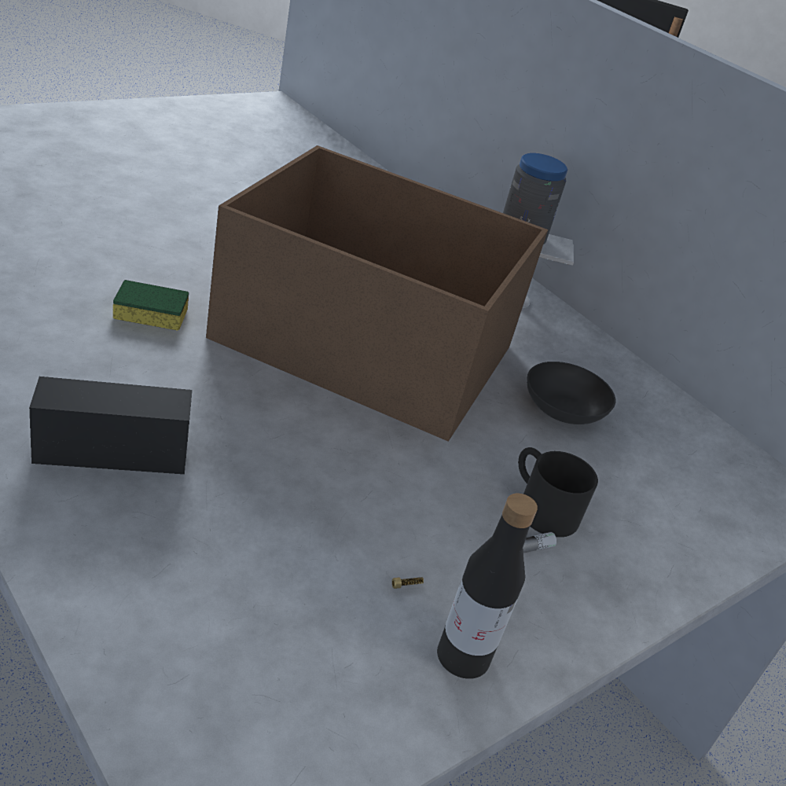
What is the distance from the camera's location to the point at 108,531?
41.74 inches

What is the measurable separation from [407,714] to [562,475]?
424mm

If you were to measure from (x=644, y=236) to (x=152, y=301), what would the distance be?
0.800m

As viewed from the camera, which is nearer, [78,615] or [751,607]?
[78,615]

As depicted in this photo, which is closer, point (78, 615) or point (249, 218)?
point (78, 615)

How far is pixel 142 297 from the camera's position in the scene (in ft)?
4.574

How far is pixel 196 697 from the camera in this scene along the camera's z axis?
2.998 feet

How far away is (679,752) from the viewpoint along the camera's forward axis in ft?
5.651

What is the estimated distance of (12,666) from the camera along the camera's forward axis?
159.1cm

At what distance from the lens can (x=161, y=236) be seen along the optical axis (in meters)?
1.614

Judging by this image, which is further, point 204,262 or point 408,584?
point 204,262

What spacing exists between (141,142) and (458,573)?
1.225m

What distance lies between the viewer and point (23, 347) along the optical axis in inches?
51.05

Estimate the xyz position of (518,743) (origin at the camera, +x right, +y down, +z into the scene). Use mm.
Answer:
(225, 630, 1669)

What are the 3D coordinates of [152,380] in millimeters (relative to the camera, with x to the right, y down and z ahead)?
(-335, -17, 1293)

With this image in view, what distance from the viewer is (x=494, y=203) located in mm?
1802

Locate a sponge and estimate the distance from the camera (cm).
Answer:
[150,305], 138.2 cm

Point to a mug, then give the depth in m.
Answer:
[552, 501], 1.170 m

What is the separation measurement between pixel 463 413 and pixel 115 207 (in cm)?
76.7
